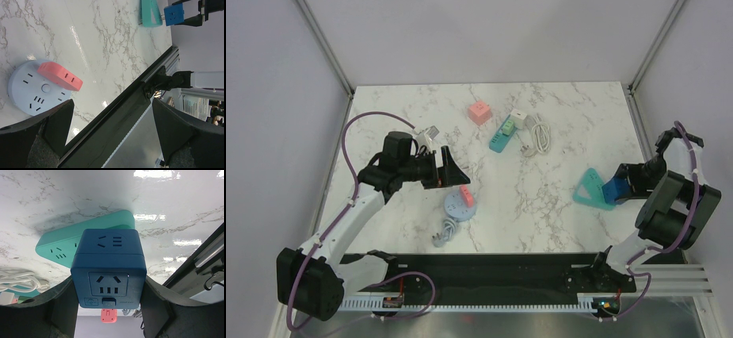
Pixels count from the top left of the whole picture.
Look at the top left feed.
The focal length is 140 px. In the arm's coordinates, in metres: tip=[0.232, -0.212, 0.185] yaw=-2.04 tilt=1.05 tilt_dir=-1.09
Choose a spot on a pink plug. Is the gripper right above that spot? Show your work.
Pink plug: at (59, 76)
Going straight down, the gripper lands at: (56, 89)
Error right in the picture: about -0.017 m, ignoring height (the point only appears right of the landing spot because of the viewpoint)
Error up in the picture: about 0.025 m
Picture right, in the arm's axes = (cos(yaw), sin(yaw)) = (cos(-2.04), sin(-2.04)) = (-0.452, -0.892)
Picture up, in the arm's axes = (-sin(yaw), cos(yaw)) = (0.892, -0.452)
Move = error right * picture right + error up * picture up = -0.017 * (-0.452, -0.892) + 0.025 * (0.892, -0.452) = (0.030, 0.004) m
Goal = tip + move = (0.232, -0.212) + (0.030, 0.004) = (0.262, -0.208) m
Distance to move = sqrt(0.030^2 + 0.004^2) = 0.030 m
Lined up (within 0.02 m)? 0.030 >= 0.02, so no
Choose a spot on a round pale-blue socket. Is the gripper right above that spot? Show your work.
Round pale-blue socket: at (29, 92)
Going straight down, the gripper lands at: (56, 89)
Error right in the picture: about -0.044 m
Error up in the picture: about -0.002 m
Picture right, in the arm's axes = (cos(yaw), sin(yaw)) = (cos(-2.04), sin(-2.04)) = (-0.452, -0.892)
Picture up, in the arm's axes = (-sin(yaw), cos(yaw)) = (0.892, -0.452)
Move = error right * picture right + error up * picture up = -0.044 * (-0.452, -0.892) + (-0.002) * (0.892, -0.452) = (0.018, 0.040) m
Goal = tip + move = (0.232, -0.212) + (0.018, 0.040) = (0.250, -0.172) m
Distance to move = sqrt(0.018^2 + 0.040^2) = 0.044 m
Lined up (within 0.02 m)? 0.044 >= 0.02, so no
